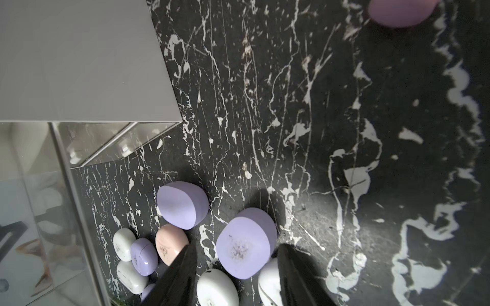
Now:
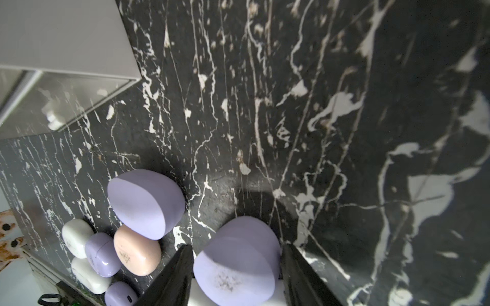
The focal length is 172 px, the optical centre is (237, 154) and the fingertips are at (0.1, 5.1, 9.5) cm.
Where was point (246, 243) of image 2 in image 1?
[252, 220]
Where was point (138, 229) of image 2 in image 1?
[177, 222]
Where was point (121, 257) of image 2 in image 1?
[160, 251]
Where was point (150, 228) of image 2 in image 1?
[186, 219]
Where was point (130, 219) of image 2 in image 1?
[172, 215]
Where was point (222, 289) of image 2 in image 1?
[236, 258]
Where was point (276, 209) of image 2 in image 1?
[270, 201]
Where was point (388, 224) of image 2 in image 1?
[339, 203]
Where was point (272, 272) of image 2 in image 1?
[269, 242]
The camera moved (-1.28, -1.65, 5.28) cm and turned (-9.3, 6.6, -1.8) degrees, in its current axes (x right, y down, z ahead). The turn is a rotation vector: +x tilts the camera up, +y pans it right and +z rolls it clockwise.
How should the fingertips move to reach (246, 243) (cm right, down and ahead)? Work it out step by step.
In image 1: (252, 220)
Lens distortion: small
Corrected for the turn = (252, 220) rotated by (9.3, -6.6, 1.8) degrees = (230, 190)
Parallax in y = 190 - 243 = -53 px
Pixels from centre = 190 - 154 = 36 px
Depth = (focal length * move down - pixels from centre * move ahead) / parallax = (172 * (-1.65) - 36 * 5.28) / (-53) = (-283.8 - 190.08) / (-53) = -473.88 / (-53) = 8.9 cm
Right of the camera: about 0.4 cm
Down from the camera: about 4.3 cm
From the fingertips = (right, down, depth) - fingertips = (0.4, 4.3, 8.9) - (0.1, 5.1, 9.5) = (0.3, -0.8, -0.6) cm
Between the fingers? yes
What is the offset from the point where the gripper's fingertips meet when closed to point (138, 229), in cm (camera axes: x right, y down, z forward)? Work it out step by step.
In image 1: (177, 222)
Lens distortion: small
Corrected for the turn = (177, 222) rotated by (9.3, -6.6, 1.8) degrees = (156, 192)
Parallax in y = 192 - 229 = -37 px
Pixels from centre = 192 - 154 = 38 px
Depth = (focal length * move down - pixels from centre * move ahead) / parallax = (172 * (-1.65) - 38 * 5.28) / (-37) = (-283.8 - 200.64) / (-37) = -484.44 / (-37) = 13.1 cm
Right of the camera: about -7.5 cm
Down from the camera: about 5.3 cm
From the fingertips = (right, down, depth) - fingertips = (-7.5, 5.3, 13.1) - (0.1, 5.1, 9.5) = (-7.6, 0.2, 3.6) cm
Between the fingers? no
